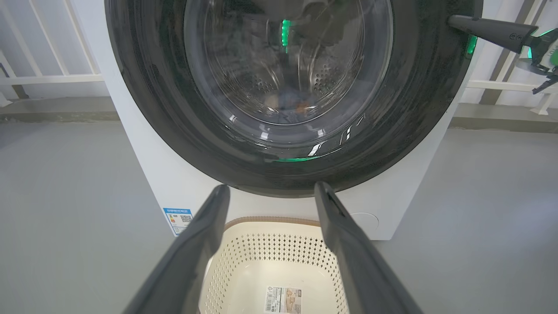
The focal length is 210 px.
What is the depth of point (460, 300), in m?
0.425
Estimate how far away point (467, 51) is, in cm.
24.7
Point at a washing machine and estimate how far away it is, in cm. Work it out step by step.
Position in the image: (280, 95)
Edges: (120, 119), (450, 119)
Size in the image = 450 - 120 = 330 px
Real size ≈ 56.4 cm
Depth = focal length × real size / size in the image = 210 × 56.4 / 330 = 35.9 cm
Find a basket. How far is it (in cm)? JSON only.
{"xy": [272, 271], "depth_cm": 49.9}
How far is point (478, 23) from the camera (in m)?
0.207
